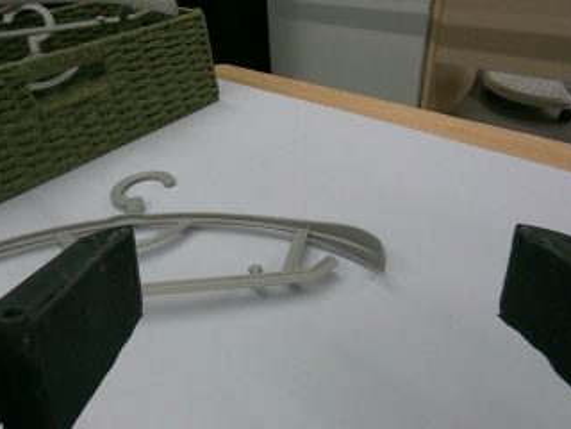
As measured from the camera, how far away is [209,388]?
22.9cm

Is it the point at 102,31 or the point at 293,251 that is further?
the point at 102,31

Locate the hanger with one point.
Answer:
[264,220]

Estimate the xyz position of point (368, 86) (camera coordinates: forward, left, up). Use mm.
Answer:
(1584, -340, 523)

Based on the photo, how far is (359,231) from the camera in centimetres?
29.3

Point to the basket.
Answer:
(41,99)

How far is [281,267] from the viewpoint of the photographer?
30.0 centimetres

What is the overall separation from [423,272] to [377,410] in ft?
0.360

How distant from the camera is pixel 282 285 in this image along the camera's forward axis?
28.5cm

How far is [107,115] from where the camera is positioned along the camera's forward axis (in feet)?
1.474

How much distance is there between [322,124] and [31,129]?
319 mm

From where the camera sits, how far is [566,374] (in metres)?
0.076

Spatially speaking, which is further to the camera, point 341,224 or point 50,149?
point 50,149

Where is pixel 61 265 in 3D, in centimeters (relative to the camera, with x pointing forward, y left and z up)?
(7.2, 4.2, -1.0)

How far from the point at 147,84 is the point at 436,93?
1353 millimetres

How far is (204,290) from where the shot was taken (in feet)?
0.912

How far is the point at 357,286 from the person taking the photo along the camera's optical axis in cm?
27.9

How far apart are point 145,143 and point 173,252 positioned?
21.0 centimetres

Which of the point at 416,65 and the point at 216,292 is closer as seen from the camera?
the point at 216,292
